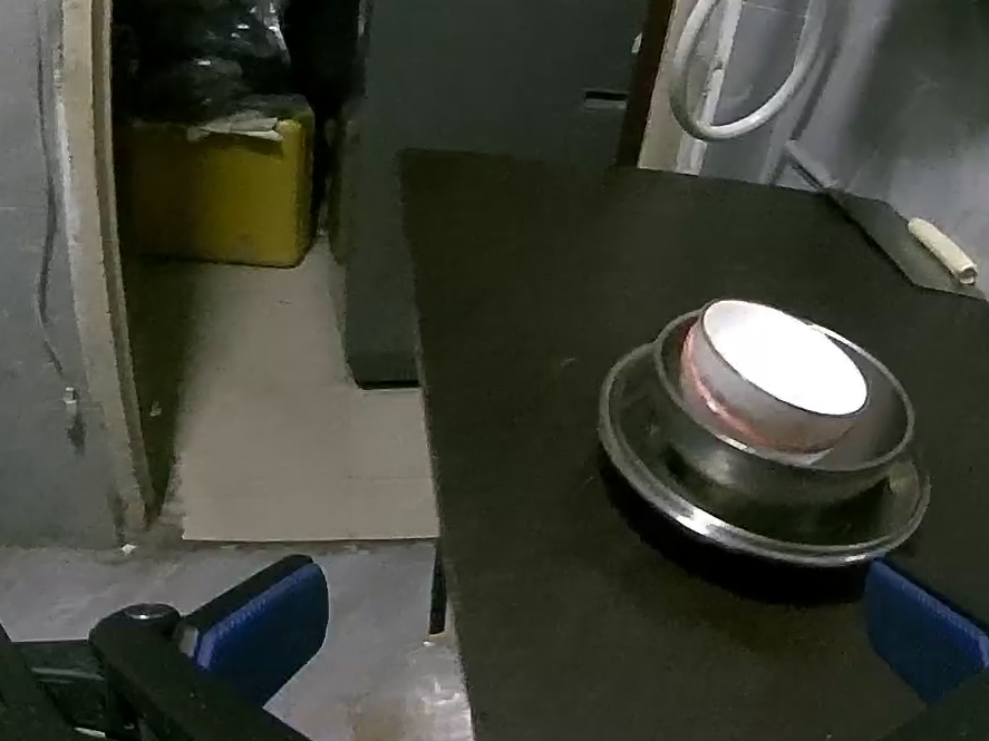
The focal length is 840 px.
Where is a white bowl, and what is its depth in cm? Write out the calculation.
Location: (763, 376)
Endpoints: (684, 341), (856, 418)
Size in the image = √((856 − 684)² + (418 − 341)²) = 188 px
True size ≈ 8.5 cm
Distance from the camera = focal length × true size ÷ size in the image = 840 × 8.5 ÷ 188 = 38.0 cm
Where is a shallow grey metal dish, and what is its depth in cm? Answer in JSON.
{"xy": [850, 532], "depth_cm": 35.6}
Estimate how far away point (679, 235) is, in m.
0.644
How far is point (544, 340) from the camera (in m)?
0.487
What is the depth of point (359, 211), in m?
1.378
